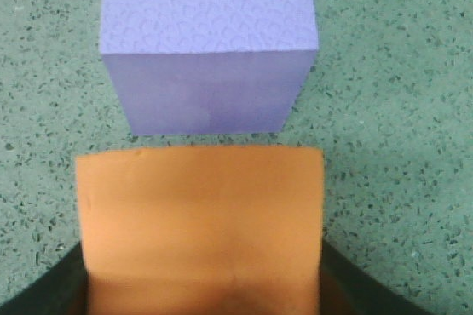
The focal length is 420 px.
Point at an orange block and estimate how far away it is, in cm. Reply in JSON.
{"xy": [203, 236], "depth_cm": 9.0}
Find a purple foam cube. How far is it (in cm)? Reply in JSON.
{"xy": [206, 54], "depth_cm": 11.5}
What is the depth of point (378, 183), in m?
0.164
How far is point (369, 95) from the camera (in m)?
0.176
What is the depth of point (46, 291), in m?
0.083
